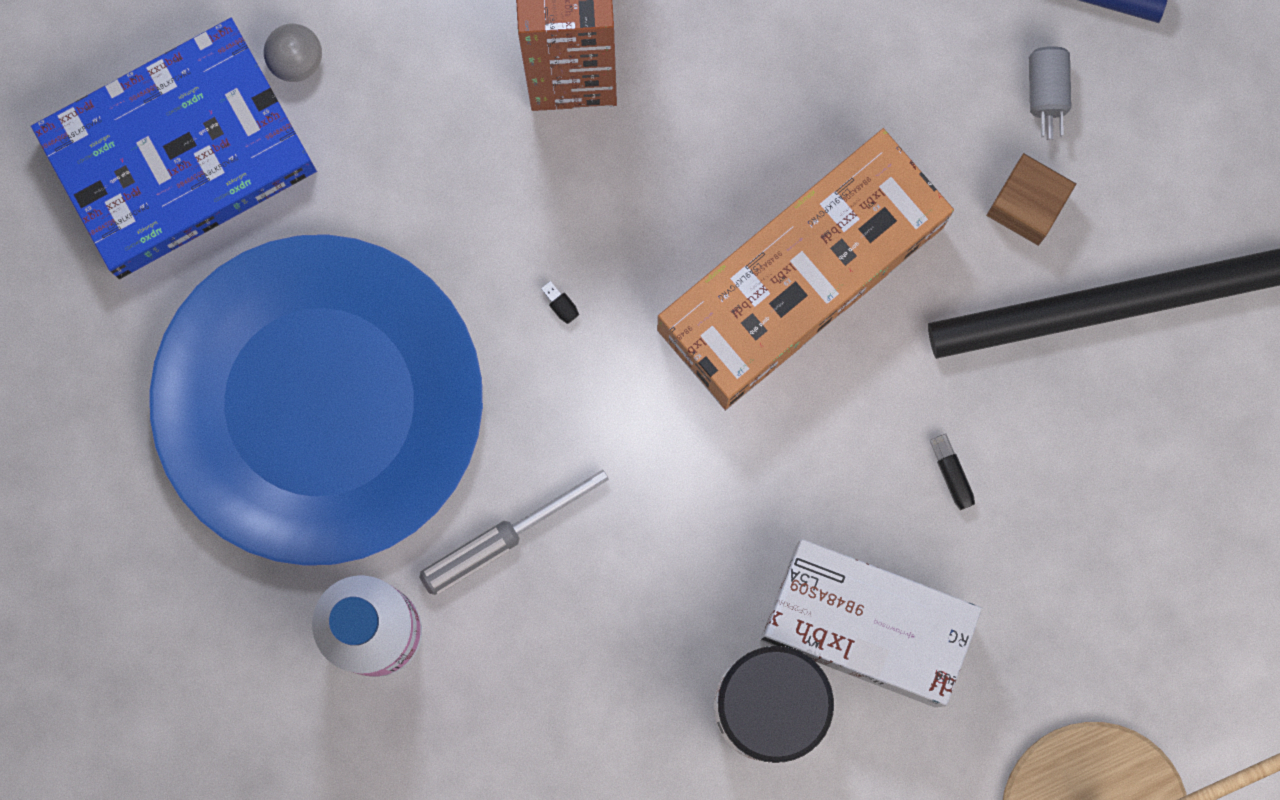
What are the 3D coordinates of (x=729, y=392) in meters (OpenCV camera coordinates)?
(0.059, -0.005, 1.897)

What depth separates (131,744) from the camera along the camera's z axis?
1941 mm

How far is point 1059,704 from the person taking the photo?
194.4 centimetres

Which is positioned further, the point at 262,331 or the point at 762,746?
the point at 262,331

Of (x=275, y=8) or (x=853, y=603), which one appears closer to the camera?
(x=853, y=603)

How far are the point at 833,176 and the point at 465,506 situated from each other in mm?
333

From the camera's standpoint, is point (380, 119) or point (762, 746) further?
point (380, 119)

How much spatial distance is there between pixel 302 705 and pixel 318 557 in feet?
0.331

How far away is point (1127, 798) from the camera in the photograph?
1922 mm

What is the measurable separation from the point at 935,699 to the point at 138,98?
0.666 metres

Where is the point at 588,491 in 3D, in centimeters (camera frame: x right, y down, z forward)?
(-3.5, 6.2, 194.9)

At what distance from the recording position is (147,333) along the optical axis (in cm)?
197.4

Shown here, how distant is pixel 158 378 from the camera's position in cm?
194.9

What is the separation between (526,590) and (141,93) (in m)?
0.424

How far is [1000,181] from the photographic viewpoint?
1.986 m

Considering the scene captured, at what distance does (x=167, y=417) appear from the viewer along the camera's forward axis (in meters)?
1.949

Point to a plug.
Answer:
(952, 472)

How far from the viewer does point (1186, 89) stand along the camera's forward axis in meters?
1.994
